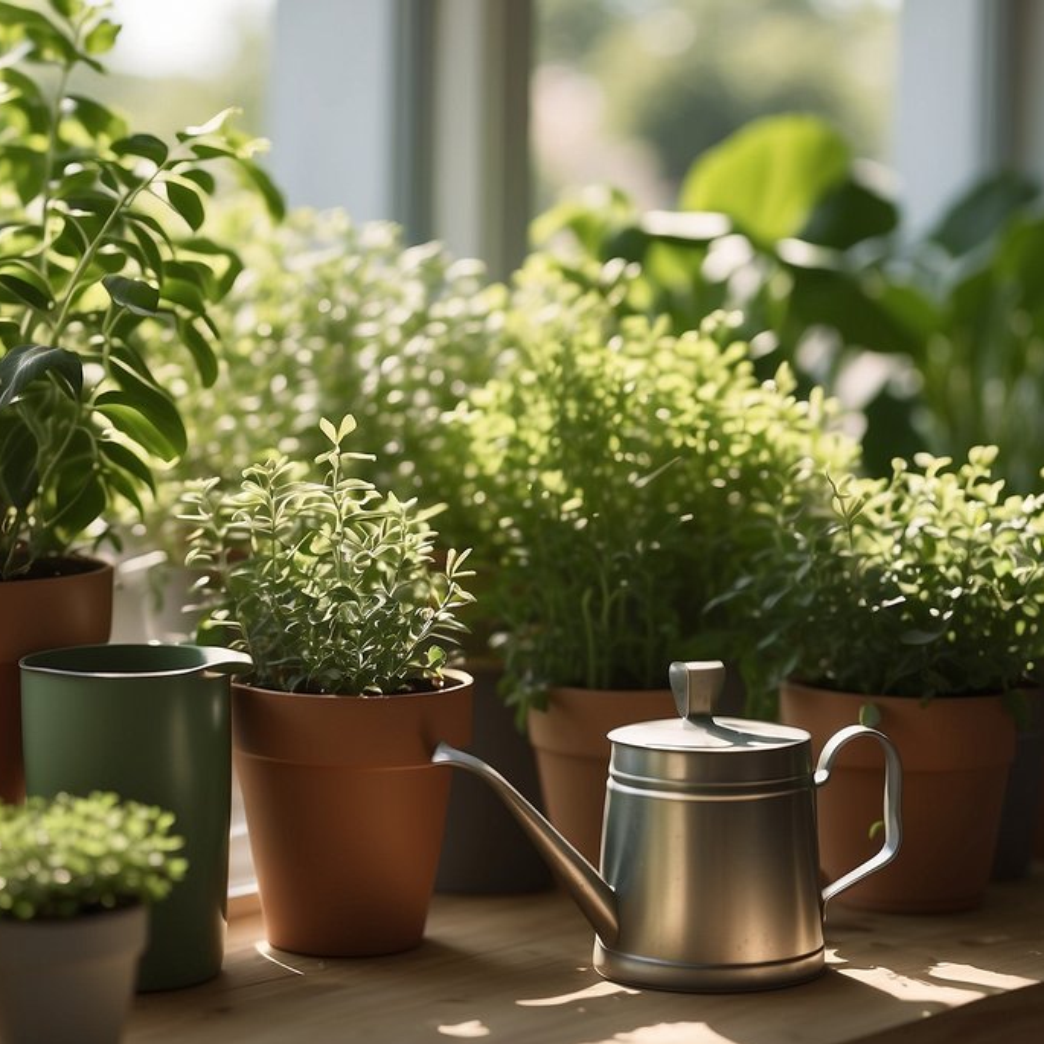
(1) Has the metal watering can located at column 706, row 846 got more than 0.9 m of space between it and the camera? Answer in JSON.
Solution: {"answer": true}
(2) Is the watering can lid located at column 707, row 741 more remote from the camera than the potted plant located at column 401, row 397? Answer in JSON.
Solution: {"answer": false}
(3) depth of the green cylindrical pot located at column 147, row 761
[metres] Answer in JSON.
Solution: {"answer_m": 1.57}
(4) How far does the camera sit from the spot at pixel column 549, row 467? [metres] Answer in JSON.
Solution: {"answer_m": 1.79}
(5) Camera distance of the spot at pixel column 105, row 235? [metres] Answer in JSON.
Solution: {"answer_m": 1.62}
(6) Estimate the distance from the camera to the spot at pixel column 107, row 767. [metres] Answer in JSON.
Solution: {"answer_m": 1.57}
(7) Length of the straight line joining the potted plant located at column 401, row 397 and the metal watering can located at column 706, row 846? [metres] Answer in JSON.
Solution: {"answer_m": 0.41}
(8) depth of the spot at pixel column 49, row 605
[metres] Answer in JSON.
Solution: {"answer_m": 1.63}
